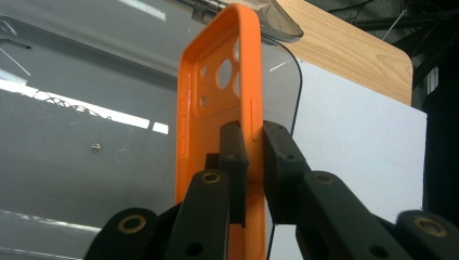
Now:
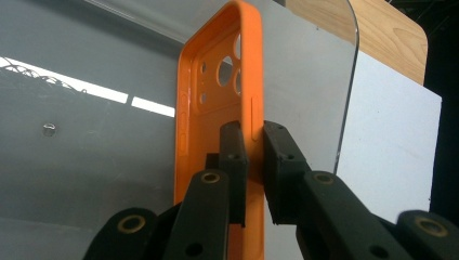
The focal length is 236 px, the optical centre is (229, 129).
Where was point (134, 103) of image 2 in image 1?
[155, 128]
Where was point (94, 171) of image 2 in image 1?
[122, 179]
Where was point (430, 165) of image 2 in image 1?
[419, 176]
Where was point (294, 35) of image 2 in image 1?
[281, 68]
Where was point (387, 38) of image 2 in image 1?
[370, 64]
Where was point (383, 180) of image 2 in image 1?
[371, 189]
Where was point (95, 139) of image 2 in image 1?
[124, 154]
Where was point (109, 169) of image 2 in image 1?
[133, 177]
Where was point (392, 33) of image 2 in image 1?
[375, 59]
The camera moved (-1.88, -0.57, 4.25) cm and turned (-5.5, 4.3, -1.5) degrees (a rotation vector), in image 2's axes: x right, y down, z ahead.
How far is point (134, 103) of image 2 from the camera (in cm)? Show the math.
Match in image 1: (155, 128)
Lens distortion: small
Without the rotation = (155, 128) rotated by (5.5, -4.3, 1.5) degrees = (135, 103)
Shift in x = 135 - 134 = 1 px, too small to triangulate
Depth ≈ 15.4 cm
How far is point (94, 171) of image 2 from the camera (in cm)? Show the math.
Match in image 1: (122, 179)
Lens distortion: small
Without the rotation = (122, 179) rotated by (5.5, -4.3, 1.5) degrees = (101, 154)
Shift in y = 154 - 171 = -17 px
Pixels from centre = 154 - 129 = 25 px
Depth = (focal length * move down - pixels from centre * move ahead) / shift = (236 * (-0.57) - 25 * 4.25) / (-17) = (-134.52 - 106.25) / (-17) = -240.77 / (-17) = 14.2 cm
